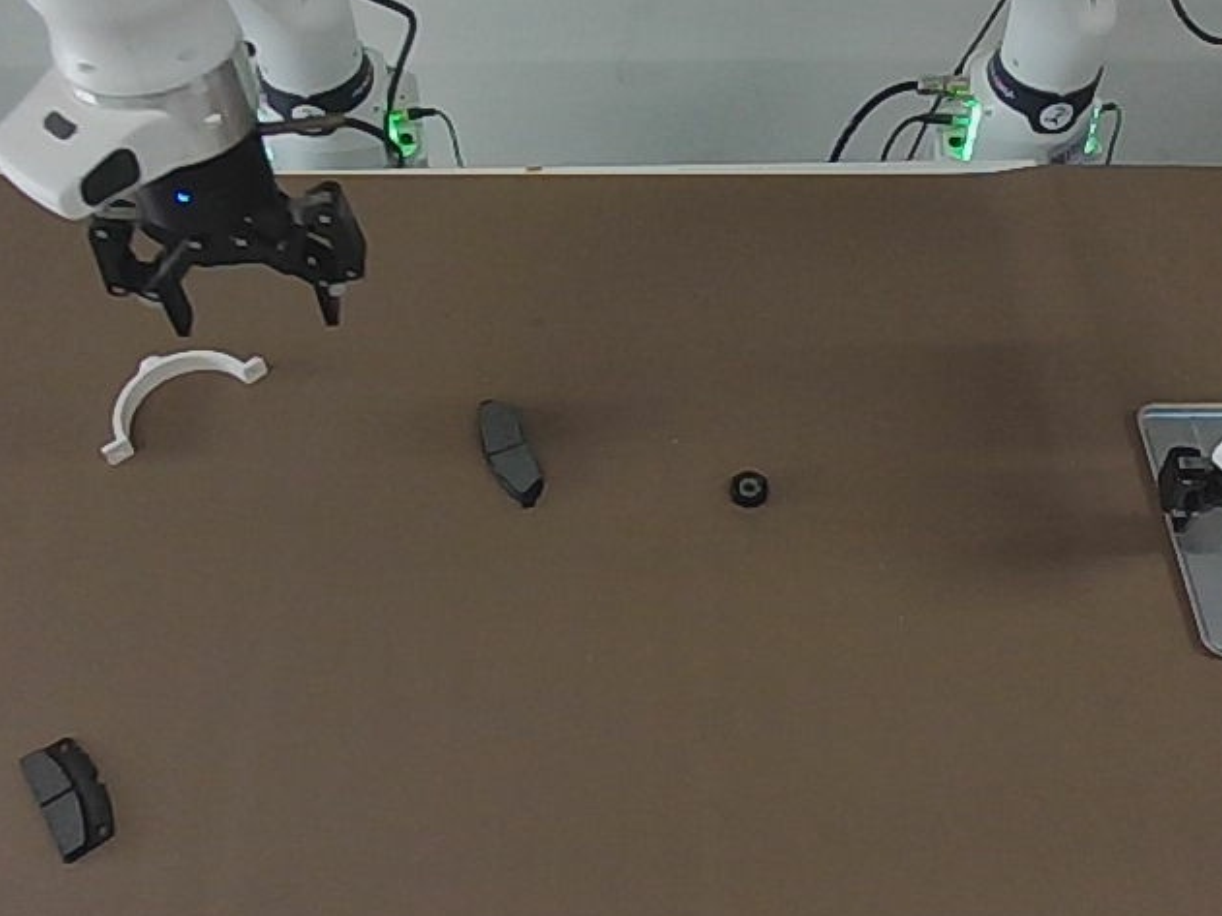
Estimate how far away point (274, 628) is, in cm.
93.5
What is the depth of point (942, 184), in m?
1.246
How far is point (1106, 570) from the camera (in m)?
0.978
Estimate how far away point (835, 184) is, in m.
1.243
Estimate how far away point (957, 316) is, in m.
1.140
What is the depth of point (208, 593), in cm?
95.1
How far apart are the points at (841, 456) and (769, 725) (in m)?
0.255
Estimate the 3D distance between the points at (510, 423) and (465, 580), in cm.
15.1
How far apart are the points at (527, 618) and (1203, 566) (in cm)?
55.2
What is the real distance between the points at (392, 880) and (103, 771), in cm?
23.3
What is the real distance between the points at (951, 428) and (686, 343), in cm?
25.5
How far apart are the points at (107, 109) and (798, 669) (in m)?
0.612
